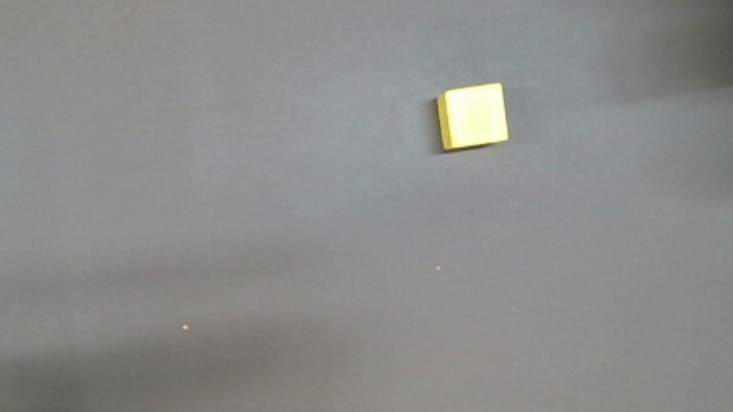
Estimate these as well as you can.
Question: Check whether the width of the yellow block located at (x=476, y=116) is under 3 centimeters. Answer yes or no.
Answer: No.

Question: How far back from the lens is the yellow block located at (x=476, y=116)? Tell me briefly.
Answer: In camera coordinates, the yellow block located at (x=476, y=116) has a depth of 0.552 meters.

